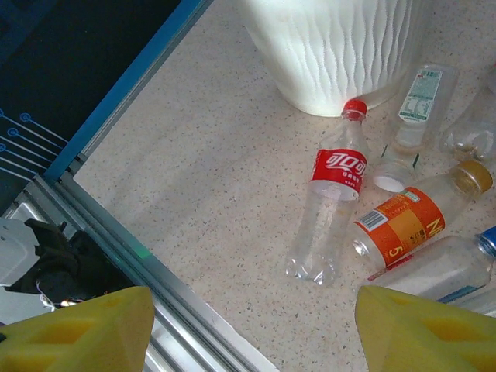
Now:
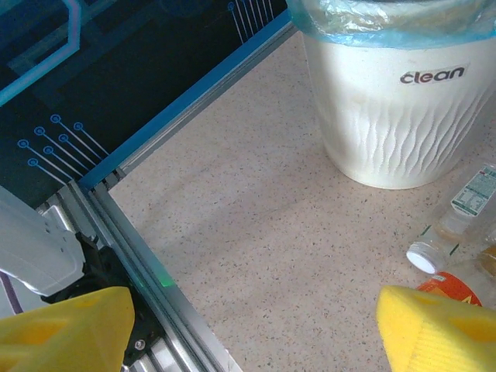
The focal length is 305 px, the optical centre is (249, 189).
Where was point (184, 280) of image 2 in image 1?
[158, 248]
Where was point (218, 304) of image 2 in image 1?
[194, 262]
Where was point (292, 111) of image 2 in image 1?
[240, 58]
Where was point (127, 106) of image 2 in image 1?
[73, 88]
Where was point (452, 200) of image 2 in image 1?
[399, 112]
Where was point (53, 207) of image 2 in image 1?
[22, 204]
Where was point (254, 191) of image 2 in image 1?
[213, 146]
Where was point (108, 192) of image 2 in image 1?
[73, 179]
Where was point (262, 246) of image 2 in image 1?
[227, 198]
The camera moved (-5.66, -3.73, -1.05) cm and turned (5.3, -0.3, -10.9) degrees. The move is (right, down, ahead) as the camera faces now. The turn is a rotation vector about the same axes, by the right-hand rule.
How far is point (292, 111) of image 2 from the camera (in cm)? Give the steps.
Same point in image 1: (240, 58)
Lens distortion: small
With the camera's turn undone = (240, 58) rotated by (-5.3, 0.3, 10.9) degrees = (263, 91)
Shift in x = 263 - 292 = -29 px
Pixels from centre = 263 - 249 = 14 px
Depth = (focal length * move right - pixels from centre * move ahead) / shift = (305 * (-5.66) - 14 * (-1.05)) / (-29) = (-1726.3 - (-14.7)) / (-29) = -1711.6 / (-29) = 59.0 cm
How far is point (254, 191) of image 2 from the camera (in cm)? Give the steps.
Same point in image 1: (213, 146)
Lens distortion: small
With the camera's turn undone = (213, 146) rotated by (-5.3, 0.3, 10.9) degrees = (221, 169)
Shift in x = 221 - 254 = -33 px
Pixels from centre = 221 - 249 = -28 px
Depth = (focal length * move right - pixels from centre * move ahead) / shift = (305 * (-5.66) - (-28) * (-1.05)) / (-33) = (-1726.3 - 29.4) / (-33) = -1755.7 / (-33) = 53.2 cm
